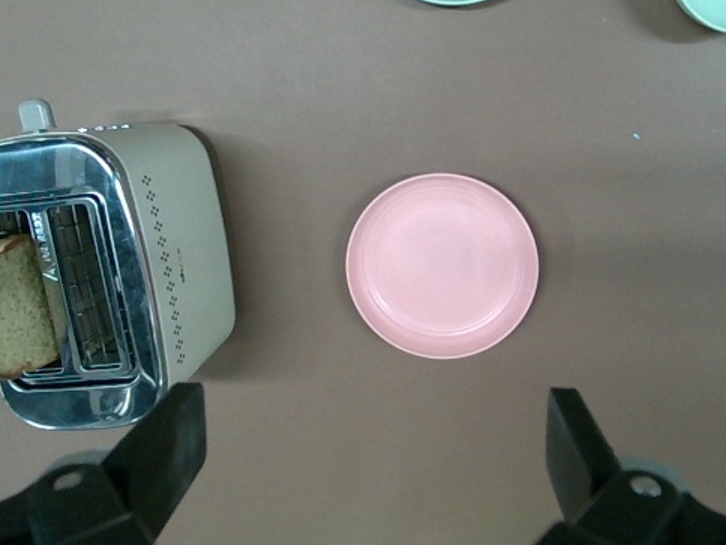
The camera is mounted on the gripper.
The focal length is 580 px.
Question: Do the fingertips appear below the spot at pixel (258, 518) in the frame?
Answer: No.

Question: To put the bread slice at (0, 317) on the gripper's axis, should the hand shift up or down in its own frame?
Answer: Down.

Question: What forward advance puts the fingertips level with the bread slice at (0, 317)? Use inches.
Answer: 10.7 in.

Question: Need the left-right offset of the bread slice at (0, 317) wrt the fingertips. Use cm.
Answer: 30.6 cm left.

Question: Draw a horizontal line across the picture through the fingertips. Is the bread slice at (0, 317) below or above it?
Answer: Above.

